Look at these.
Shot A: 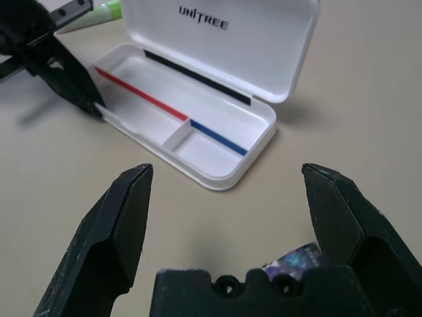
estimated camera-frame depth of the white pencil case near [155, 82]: 26.7 centimetres
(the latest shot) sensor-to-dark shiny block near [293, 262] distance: 15.5 centimetres
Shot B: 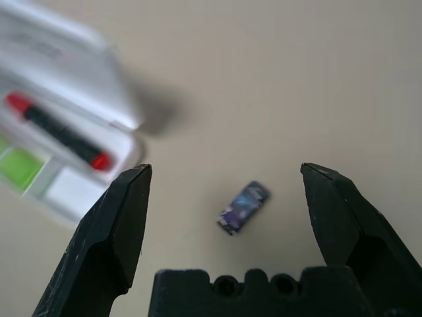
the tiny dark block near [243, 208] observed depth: 18.7 centimetres
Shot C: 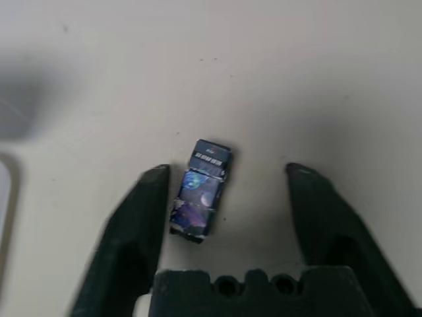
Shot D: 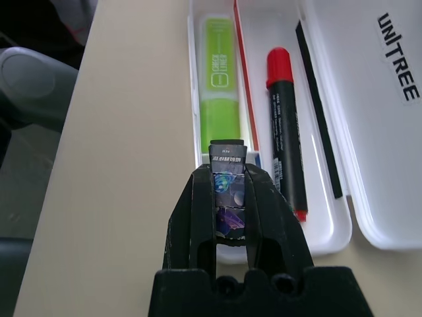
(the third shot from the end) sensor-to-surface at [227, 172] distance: 20.8 centimetres
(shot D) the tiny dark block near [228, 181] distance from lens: 11.5 centimetres
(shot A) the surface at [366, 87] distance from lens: 24.5 centimetres
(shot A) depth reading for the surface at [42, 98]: 25.8 centimetres
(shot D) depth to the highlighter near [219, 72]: 18.0 centimetres
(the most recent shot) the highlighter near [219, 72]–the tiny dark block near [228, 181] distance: 9.5 centimetres
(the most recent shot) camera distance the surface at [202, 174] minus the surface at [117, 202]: -4.3 centimetres
